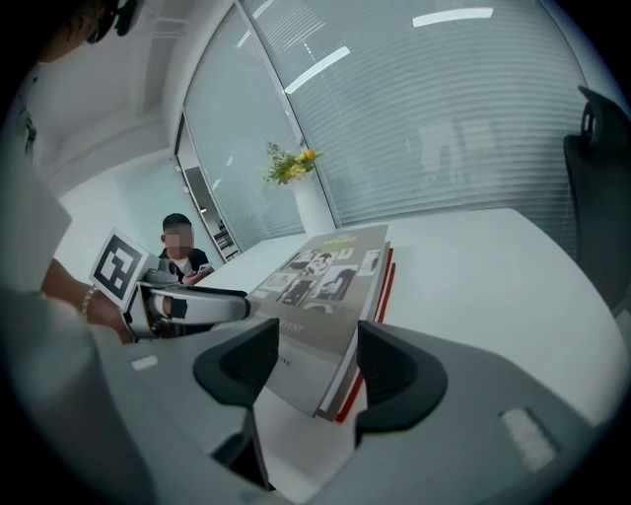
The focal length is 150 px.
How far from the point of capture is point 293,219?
2.483 ft

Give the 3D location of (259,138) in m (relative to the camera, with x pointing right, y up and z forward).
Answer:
(-0.286, 0.536, 0.612)

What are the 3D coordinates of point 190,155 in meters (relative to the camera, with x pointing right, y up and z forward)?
(-1.813, 1.313, 1.535)

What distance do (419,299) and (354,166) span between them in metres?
0.460

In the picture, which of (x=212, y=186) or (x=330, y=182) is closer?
(x=330, y=182)

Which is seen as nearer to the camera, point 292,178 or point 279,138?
point 292,178

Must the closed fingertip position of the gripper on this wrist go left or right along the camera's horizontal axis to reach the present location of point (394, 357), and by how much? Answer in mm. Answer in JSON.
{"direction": "right", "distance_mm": 40}

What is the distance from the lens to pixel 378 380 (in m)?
0.060

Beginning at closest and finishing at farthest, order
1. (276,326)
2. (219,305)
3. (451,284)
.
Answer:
(276,326) < (219,305) < (451,284)

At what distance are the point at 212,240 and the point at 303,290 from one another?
7.736 feet

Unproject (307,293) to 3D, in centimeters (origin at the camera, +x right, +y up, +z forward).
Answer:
(-1.0, -4.3, 13.4)

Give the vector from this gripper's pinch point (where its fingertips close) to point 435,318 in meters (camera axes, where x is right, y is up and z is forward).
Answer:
(0.152, -0.035, 0.039)

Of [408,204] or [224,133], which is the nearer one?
[408,204]

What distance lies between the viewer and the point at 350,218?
1.899 feet

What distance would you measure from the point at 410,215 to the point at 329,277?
0.435 meters

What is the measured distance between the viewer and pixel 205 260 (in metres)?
0.971

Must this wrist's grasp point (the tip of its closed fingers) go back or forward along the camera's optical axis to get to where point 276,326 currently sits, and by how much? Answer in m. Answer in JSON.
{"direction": "back", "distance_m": 0.018}

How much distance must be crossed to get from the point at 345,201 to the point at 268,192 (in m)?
0.442

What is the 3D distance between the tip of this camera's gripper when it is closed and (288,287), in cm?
5.2

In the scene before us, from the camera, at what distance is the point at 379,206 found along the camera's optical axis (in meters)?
0.494

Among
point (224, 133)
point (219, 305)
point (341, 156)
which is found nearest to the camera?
point (219, 305)

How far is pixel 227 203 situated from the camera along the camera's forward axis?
1.076 m

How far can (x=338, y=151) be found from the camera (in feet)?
1.551

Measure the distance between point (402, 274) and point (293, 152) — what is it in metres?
0.610

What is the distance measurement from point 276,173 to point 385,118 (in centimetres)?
38.0

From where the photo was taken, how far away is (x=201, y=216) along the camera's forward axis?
1.810m

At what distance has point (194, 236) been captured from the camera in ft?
5.715
